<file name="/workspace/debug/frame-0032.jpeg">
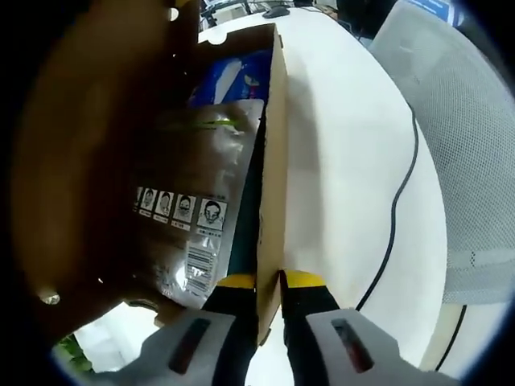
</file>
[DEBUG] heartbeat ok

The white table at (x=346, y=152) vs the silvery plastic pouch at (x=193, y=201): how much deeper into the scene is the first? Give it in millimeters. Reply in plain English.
Depth difference is 49 millimeters.
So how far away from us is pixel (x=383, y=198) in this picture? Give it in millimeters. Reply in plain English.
Estimated at 131 millimeters.
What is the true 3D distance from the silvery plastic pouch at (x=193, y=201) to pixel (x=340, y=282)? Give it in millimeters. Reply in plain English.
The distance is about 132 millimeters.
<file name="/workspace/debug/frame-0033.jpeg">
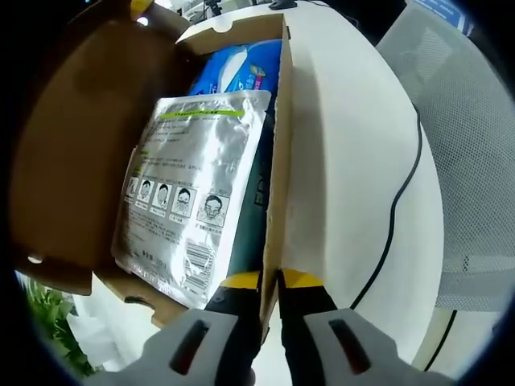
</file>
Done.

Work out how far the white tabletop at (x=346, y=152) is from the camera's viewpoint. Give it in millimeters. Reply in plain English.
146 millimeters from the camera.
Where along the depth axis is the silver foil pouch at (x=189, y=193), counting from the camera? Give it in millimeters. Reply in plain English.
I'd estimate 97 millimeters.
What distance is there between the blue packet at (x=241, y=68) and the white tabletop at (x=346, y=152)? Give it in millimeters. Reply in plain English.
Straight line: 125 millimeters.
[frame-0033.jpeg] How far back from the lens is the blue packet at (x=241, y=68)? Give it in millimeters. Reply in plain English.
It's roughly 120 millimeters from the lens.
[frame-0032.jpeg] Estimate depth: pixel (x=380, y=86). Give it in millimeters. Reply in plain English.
It's roughly 162 millimeters from the lens.
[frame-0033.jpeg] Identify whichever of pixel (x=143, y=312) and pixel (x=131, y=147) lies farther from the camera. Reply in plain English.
Pixel (x=143, y=312), by depth.
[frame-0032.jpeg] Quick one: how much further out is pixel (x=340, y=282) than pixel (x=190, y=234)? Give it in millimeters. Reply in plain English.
25 millimeters behind.
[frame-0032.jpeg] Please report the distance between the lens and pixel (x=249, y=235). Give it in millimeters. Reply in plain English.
Close to 100 millimeters.
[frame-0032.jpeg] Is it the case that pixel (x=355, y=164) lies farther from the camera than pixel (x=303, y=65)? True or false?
false
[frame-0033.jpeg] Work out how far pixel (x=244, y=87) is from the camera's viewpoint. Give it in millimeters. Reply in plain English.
Pixel (x=244, y=87) sits about 113 millimeters away.
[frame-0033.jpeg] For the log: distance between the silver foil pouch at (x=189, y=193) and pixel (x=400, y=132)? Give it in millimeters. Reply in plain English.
Best guess: 213 millimeters.
